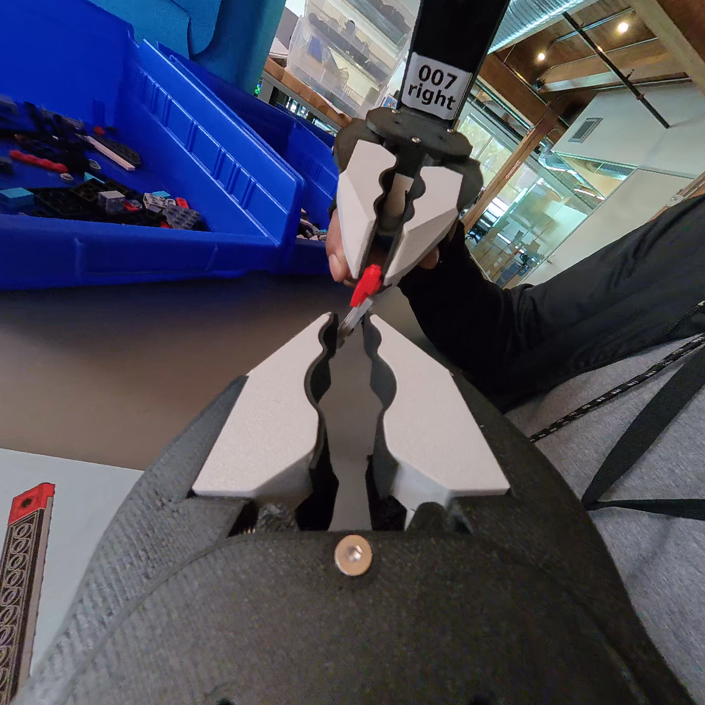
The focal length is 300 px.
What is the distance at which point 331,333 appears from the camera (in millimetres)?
122

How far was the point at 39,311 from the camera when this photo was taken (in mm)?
169

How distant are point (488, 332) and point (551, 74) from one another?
23.485 feet

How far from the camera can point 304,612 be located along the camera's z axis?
45 mm

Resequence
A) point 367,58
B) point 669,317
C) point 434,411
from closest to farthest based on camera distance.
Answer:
point 434,411 → point 669,317 → point 367,58

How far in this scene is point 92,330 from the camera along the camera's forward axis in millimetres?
177

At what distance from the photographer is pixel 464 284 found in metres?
0.329

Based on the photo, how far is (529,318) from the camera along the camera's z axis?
14.31 inches

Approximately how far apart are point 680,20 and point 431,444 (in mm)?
4466

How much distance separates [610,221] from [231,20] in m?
5.443

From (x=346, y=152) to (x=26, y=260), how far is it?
0.169 meters

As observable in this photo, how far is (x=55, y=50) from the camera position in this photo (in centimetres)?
28.1

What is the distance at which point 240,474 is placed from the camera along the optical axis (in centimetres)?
6.7

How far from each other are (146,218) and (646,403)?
0.430 m

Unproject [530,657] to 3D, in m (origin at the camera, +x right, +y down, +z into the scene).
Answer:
(0.024, 0.040, 0.041)

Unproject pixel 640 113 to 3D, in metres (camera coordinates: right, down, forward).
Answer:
(4.039, -3.357, 4.202)

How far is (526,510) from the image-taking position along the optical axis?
6.0 centimetres

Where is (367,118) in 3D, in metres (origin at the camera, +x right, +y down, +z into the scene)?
(0.010, -0.148, 0.190)

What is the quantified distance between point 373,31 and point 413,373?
1754 millimetres

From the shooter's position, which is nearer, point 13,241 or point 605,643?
point 605,643

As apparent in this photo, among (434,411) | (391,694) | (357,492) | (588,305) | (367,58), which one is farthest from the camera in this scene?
(367,58)

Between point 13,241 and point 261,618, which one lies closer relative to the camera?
point 261,618

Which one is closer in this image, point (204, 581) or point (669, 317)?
point (204, 581)
